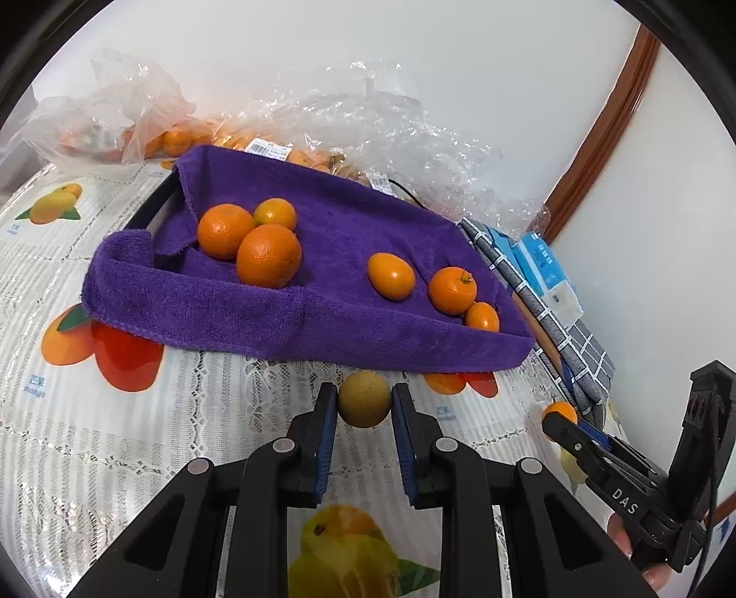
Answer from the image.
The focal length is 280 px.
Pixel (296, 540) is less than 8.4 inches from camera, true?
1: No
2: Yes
2
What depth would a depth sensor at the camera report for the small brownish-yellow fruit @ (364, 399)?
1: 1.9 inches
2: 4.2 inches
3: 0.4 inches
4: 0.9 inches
2
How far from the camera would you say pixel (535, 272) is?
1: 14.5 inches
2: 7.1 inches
1
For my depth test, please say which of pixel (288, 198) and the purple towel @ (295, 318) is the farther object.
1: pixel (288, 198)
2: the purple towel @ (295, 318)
1
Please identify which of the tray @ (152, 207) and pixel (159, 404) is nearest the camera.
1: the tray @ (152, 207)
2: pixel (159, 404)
2
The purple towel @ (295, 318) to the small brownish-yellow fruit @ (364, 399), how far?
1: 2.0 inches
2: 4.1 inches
1
